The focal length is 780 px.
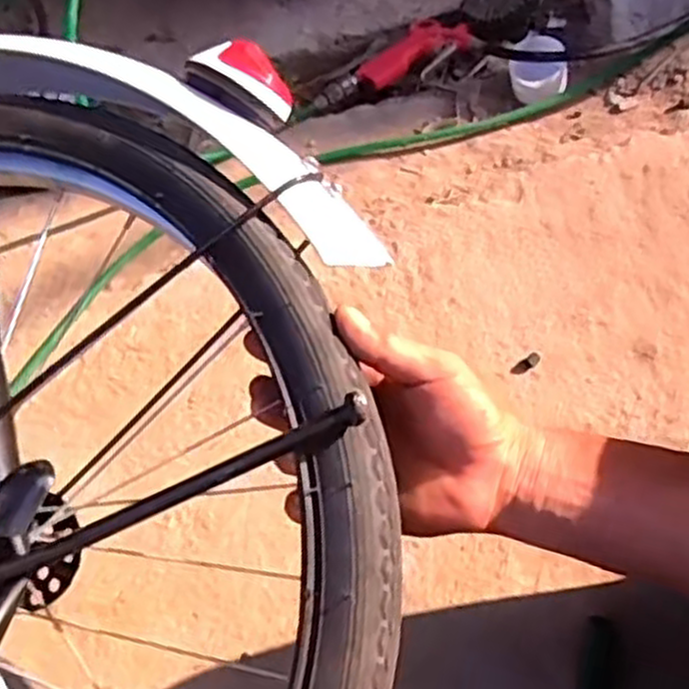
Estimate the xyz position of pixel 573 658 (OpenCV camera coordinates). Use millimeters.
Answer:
(172, 234, 566)

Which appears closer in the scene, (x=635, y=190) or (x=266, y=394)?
(x=266, y=394)

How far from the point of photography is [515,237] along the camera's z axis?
2.409ft

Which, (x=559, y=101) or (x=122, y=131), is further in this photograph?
(x=559, y=101)

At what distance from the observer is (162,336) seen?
0.73 meters

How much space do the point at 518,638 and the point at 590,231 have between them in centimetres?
37.3

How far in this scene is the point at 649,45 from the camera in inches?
30.10

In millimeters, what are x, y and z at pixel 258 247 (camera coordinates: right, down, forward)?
(-42, -49, 405)

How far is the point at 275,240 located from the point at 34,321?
0.44m

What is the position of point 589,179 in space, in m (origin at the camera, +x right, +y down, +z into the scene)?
(0.240, -0.160, 0.744)

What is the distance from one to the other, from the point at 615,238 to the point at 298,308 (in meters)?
0.44

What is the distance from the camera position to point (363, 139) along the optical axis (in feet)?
2.64

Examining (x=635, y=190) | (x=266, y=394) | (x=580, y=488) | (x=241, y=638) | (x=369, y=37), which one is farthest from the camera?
(x=369, y=37)

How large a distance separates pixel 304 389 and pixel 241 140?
0.462 feet

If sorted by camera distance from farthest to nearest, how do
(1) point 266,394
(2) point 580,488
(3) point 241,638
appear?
(3) point 241,638 > (1) point 266,394 > (2) point 580,488

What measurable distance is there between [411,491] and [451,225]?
1.301 ft

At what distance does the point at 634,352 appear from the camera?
0.67 m

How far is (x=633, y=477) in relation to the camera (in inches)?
15.02

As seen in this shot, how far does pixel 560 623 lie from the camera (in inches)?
22.68

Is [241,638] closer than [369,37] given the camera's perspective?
Yes

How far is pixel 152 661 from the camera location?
2.025 feet

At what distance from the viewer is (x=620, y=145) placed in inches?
29.90

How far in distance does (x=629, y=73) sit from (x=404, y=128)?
0.24 meters
